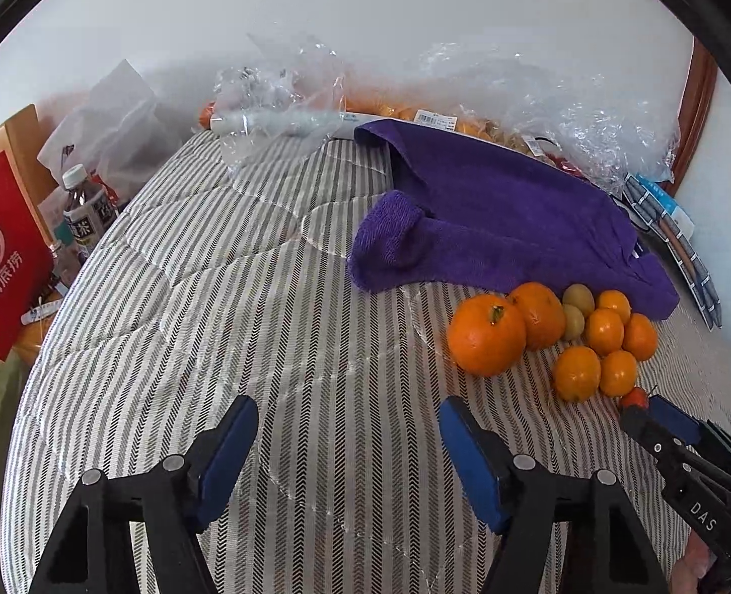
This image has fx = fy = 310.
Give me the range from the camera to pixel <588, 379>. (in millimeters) Maybe 137 mm.
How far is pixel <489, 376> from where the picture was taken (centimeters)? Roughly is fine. 15 cm, roughly.
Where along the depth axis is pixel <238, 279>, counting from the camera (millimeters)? I'd estimate 177 mm.
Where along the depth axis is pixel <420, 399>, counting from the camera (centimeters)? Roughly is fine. It's roughly 14 cm from the lens.
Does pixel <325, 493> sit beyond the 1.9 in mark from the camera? Yes.
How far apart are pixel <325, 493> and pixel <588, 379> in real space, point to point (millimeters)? I'd say 149 mm.
